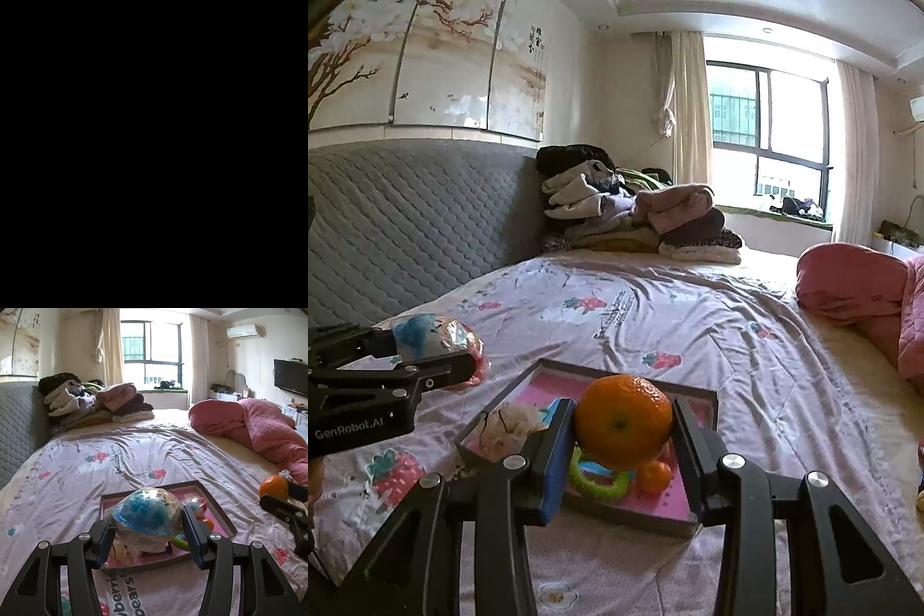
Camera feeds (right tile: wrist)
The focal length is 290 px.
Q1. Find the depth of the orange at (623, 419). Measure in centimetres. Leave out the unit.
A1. 9.8

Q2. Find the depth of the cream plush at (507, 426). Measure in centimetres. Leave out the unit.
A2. 31.8

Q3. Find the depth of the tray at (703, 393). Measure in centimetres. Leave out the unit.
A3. 40.4

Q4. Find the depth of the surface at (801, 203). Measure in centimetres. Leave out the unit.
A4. 253.2

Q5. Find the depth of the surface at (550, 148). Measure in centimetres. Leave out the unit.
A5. 141.3

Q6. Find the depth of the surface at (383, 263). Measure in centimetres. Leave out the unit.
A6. 65.4

